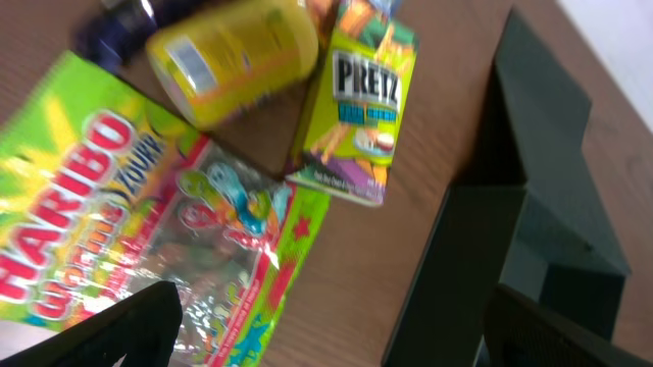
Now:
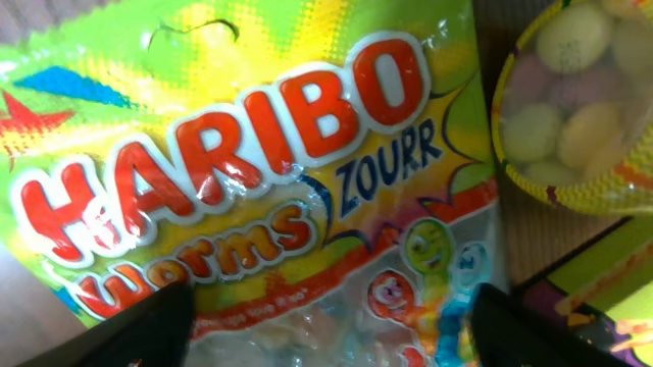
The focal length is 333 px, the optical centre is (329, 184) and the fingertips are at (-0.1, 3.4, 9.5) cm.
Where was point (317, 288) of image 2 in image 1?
[146, 231]
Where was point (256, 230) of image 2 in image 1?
[95, 224]
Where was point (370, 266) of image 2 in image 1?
[171, 207]
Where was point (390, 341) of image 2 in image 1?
[218, 236]
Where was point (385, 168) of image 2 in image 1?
[139, 165]
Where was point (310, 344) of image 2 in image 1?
[176, 260]
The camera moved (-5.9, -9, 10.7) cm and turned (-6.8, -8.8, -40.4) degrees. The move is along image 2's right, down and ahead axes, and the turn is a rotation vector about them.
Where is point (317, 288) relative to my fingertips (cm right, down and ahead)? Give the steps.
In image 1: (146, 231)
Lens distortion: small
With the camera's turn undone = (146, 231) rotated by (6.8, 8.8, 40.4) degrees = (228, 87)
Shift in y = 87 - 288 = -201 px
Pixels from centre = 87 - 184 = -97 px
Depth = (focal length * move down - pixels from centre * move ahead) / shift = (333 * (-9) - (-97) * 10.7) / (-201) = (-2997 - (-1037.9)) / (-201) = -1959.1 / (-201) = 9.7 cm
Right of the camera = (x - centre x) * depth / focal length = (317 - 329) * 9.7 / 333 = -0.3 cm
Down from the camera = (y - centre y) * depth / focal length = (288 - 184) * 9.7 / 333 = 3.0 cm
From the fingertips = (right, down, depth) - fingertips = (-0.3, 3.0, 9.7) - (-0.1, 3.4, 9.5) = (-0.2, -0.4, 0.2) cm
Between the fingers? yes
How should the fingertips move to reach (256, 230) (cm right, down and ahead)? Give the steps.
In image 1: (95, 224)
Lens distortion: small
With the camera's turn undone = (95, 224) rotated by (6.8, 8.8, 40.4) degrees = (197, 52)
Shift in y = 52 - 230 = -178 px
Pixels from centre = 52 - 184 = -132 px
Depth = (focal length * move down - pixels from centre * move ahead) / shift = (333 * (-9) - (-132) * 10.7) / (-178) = (-2997 - (-1412.4)) / (-178) = -1584.6 / (-178) = 8.9 cm
Right of the camera = (x - centre x) * depth / focal length = (256 - 329) * 8.9 / 333 = -2.0 cm
Down from the camera = (y - centre y) * depth / focal length = (230 - 184) * 8.9 / 333 = 1.2 cm
From the fingertips = (right, down, depth) - fingertips = (-2.0, 1.2, 8.9) - (-0.1, 3.4, 9.5) = (-1.9, -2.2, -0.6) cm
Between the fingers? no
